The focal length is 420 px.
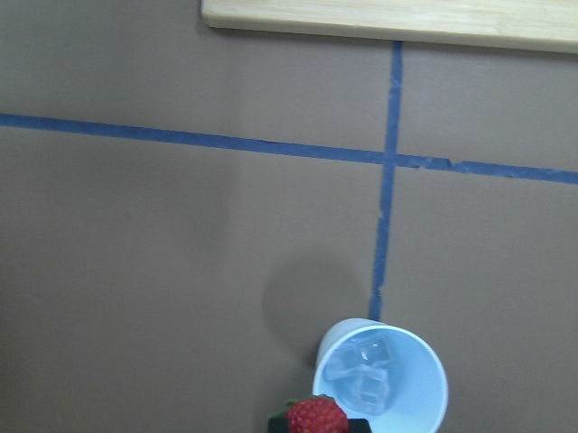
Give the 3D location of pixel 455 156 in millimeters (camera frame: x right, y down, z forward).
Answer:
(132, -50, 335)

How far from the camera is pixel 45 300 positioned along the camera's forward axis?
0.319 m

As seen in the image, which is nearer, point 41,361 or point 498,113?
point 41,361

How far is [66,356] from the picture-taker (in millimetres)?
318

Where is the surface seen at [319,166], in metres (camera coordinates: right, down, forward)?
(0.023, -0.042, 0.331)

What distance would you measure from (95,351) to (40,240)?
95 millimetres

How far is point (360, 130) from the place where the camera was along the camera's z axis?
0.334m

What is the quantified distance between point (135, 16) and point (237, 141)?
12.9 centimetres

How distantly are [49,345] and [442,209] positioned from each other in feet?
1.053

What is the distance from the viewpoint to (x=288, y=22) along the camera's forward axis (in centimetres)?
32.5

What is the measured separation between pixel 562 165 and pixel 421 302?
160 mm

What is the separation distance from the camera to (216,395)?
31.9cm

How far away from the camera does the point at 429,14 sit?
32.6 cm

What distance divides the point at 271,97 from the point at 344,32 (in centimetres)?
7.7

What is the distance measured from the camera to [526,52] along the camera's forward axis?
0.342m

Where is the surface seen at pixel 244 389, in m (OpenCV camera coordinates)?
(-0.034, 0.130, 0.320)

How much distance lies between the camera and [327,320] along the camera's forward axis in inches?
12.80

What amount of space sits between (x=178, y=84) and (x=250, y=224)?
125 millimetres

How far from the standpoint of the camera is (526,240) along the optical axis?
0.333 meters
